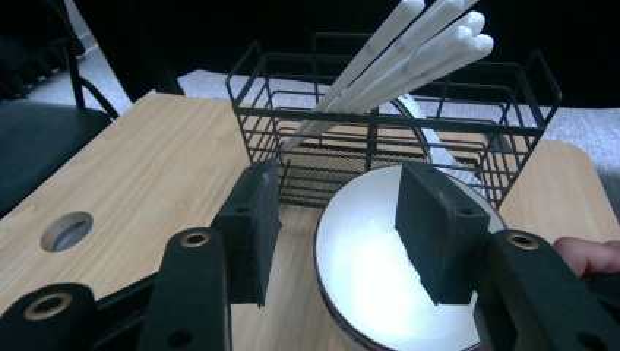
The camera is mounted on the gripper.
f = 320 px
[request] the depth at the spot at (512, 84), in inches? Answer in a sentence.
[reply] From the lens, the spot at (512, 84) is about 43.8 in away.
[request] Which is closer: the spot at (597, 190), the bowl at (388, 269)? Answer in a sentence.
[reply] The spot at (597, 190) and the bowl at (388, 269) differ in depth, and the closer of them is the bowl at (388, 269).
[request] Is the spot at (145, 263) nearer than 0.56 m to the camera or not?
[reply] yes
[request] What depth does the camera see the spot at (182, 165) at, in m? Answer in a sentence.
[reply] The camera sees the spot at (182, 165) at a depth of 0.380 m.
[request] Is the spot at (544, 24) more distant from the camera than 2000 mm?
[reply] no
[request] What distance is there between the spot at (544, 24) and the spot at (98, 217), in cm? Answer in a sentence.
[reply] Measured point to point, the spot at (544, 24) and the spot at (98, 217) are 123.3 cm apart.
